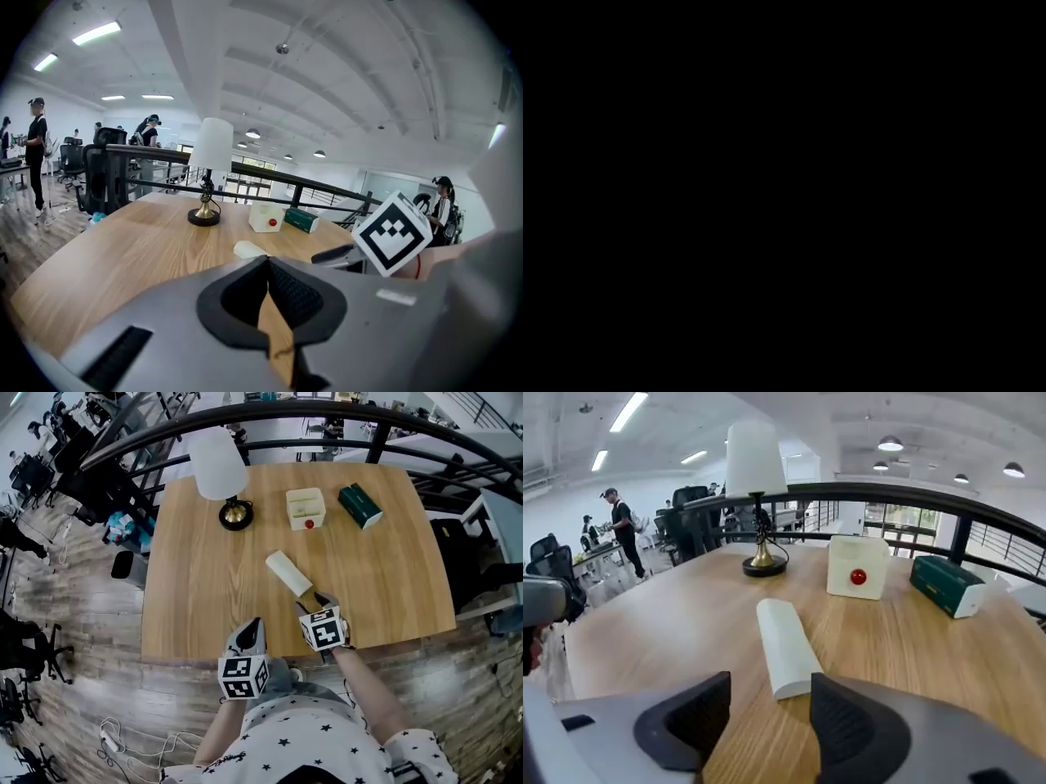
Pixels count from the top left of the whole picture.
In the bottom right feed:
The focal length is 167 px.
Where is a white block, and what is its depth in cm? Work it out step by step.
Pixel: (784, 644)
Edges: (763, 651), (808, 642)
Apparent span = sqrt((808 - 763)**2 + (651 - 642)**2) = 46 px
Real span ~ 5.9 cm
Depth = focal length * real span / apparent span = 167 * 5.9 / 46 = 21.4 cm
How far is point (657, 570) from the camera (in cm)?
329.9
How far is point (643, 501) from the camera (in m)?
4.112
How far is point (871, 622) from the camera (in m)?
0.257
